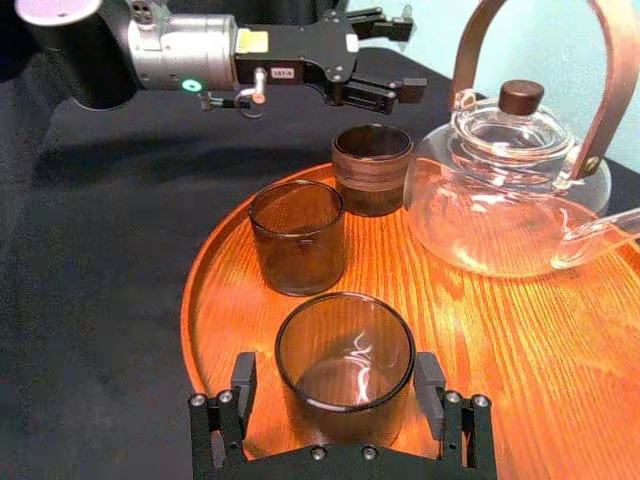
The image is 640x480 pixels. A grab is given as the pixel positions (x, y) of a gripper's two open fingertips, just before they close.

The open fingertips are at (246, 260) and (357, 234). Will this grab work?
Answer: Yes

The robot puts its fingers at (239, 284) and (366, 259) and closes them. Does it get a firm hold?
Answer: No

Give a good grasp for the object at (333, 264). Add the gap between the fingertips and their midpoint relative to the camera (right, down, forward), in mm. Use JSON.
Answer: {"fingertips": [[241, 245], [358, 231]], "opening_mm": 87, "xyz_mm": [-16, -6, 294]}

